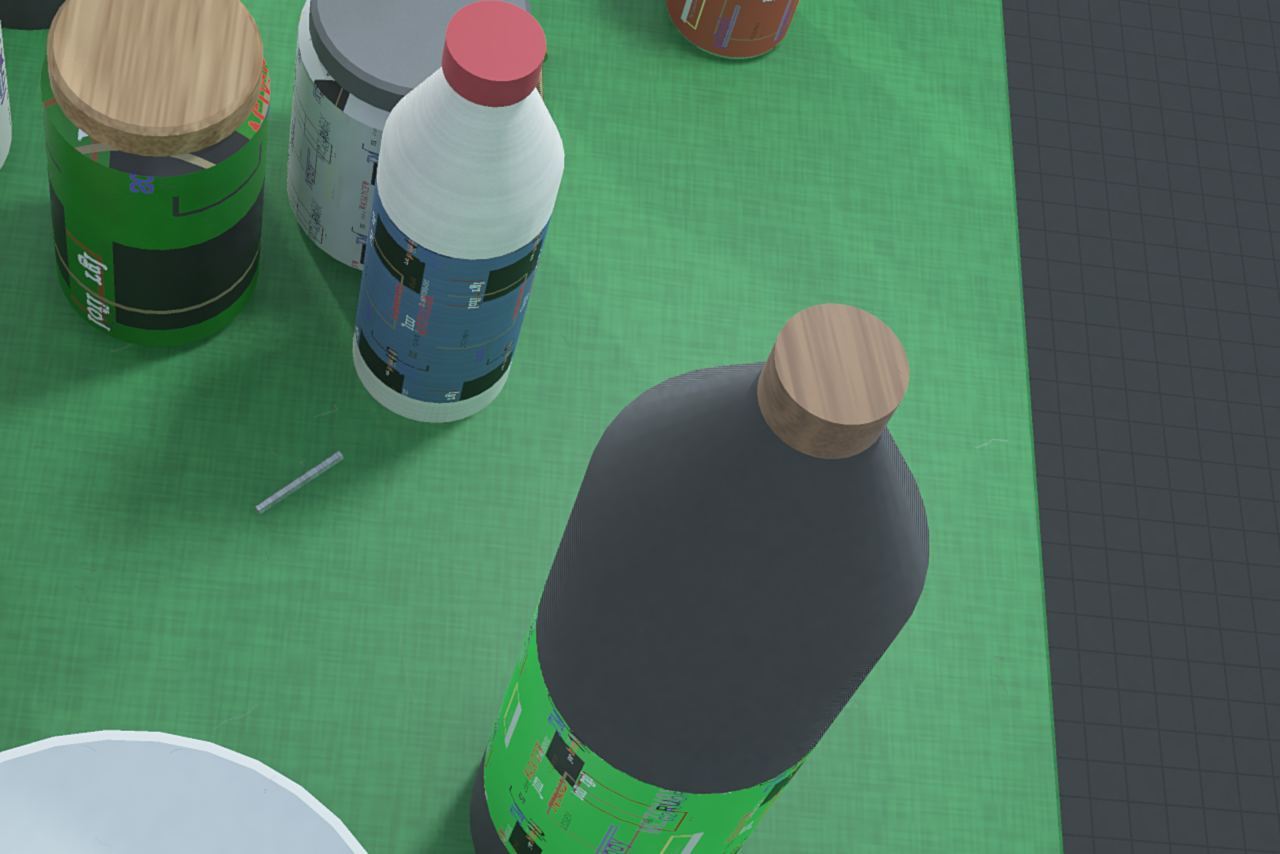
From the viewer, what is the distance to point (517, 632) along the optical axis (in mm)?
765

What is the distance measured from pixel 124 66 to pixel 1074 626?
1.318m

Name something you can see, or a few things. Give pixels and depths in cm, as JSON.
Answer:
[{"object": "bottle", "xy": [711, 601], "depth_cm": 50.5}, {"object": "jar", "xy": [156, 163], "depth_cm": 69.1}]

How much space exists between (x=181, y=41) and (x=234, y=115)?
30mm

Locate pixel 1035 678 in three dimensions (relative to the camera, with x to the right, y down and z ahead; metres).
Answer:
(0.144, 0.091, 0.794)

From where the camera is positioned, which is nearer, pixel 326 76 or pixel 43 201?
pixel 326 76

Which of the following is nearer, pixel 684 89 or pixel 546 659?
pixel 546 659

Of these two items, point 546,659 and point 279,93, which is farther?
point 279,93

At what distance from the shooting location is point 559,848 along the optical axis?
650 millimetres

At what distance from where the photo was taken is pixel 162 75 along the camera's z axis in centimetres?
68.6

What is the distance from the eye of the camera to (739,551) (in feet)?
1.630

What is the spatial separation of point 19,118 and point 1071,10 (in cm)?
154.7

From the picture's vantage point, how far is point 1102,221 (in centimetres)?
207.0

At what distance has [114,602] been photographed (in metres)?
0.743

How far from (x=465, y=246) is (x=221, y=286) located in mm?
117

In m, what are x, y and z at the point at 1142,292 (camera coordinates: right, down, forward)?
(0.469, -0.126, 2.039)

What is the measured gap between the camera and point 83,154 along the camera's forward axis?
2.267 feet

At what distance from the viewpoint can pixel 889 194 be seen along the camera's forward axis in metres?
0.886
